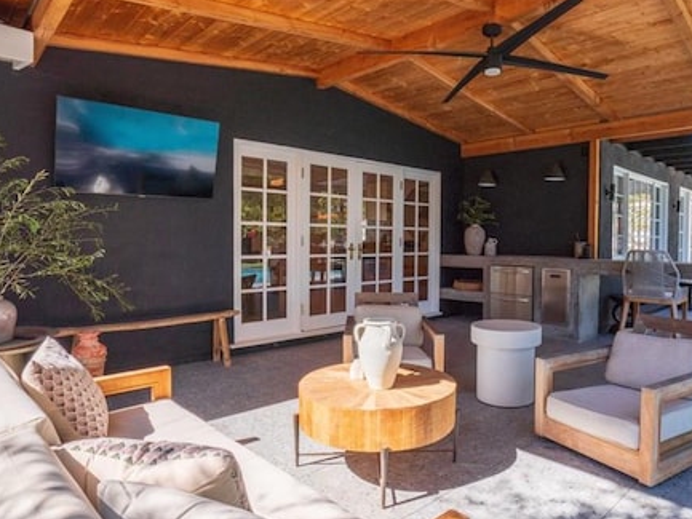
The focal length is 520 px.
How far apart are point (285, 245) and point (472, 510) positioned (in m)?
3.92

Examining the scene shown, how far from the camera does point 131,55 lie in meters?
4.71

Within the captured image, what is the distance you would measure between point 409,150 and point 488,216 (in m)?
1.47

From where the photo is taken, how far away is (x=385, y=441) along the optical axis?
2316 mm

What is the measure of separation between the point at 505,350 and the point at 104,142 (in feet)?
11.8

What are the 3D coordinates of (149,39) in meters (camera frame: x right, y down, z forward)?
(-1.67, -1.91, 4.63)

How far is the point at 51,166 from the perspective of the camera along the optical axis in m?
4.43

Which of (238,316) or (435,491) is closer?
(435,491)

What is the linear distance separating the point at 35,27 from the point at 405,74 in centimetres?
338

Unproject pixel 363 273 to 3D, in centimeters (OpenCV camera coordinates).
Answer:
(24, 18, 657)

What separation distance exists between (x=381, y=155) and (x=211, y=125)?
7.90 ft

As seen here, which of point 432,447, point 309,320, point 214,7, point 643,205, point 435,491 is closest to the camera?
point 435,491

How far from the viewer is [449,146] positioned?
753 centimetres

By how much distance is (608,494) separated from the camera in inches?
93.6

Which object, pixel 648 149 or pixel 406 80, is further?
pixel 648 149

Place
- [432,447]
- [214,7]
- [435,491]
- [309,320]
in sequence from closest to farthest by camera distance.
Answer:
[435,491], [432,447], [214,7], [309,320]

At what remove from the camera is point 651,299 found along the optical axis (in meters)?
4.90

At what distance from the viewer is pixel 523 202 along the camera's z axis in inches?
274

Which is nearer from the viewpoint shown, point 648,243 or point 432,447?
point 432,447

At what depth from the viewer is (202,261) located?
5.19 metres

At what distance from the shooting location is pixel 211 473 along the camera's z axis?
1.24 metres

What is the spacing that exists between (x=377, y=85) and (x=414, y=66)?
78 centimetres

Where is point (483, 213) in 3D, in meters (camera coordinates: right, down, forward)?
(2.03, -0.68, 7.36)
